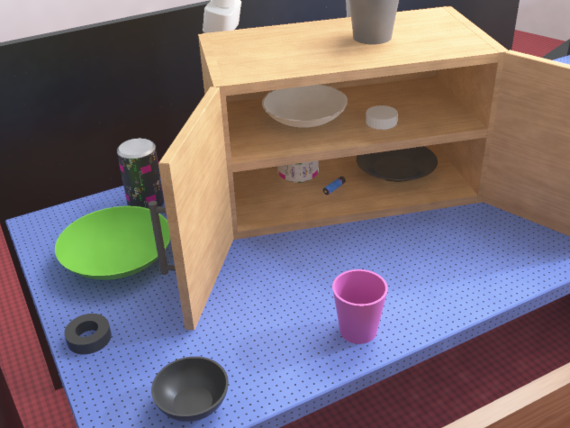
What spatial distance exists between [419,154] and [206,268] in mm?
513

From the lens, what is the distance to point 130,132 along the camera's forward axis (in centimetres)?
149.5

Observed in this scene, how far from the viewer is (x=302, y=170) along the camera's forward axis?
1.24 meters

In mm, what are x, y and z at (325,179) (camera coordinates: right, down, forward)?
(75, -63, 1266)

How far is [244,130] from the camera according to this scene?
1.16 metres

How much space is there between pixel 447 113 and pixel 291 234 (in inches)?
13.38

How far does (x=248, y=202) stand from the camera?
3.983 ft

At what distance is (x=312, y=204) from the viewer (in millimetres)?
1200

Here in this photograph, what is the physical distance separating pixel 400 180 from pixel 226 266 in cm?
35.1

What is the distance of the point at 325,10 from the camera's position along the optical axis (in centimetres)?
158.1

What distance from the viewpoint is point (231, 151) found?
109.9 cm

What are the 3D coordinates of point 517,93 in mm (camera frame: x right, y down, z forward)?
(361, -188, 1073)

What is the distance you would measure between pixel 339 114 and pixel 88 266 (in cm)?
49.3

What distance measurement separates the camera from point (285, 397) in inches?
34.39

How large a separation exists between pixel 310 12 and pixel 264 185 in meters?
0.52

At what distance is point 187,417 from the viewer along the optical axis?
32.00 inches

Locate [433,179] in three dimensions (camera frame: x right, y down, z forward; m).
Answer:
(0.270, -0.062, 1.254)
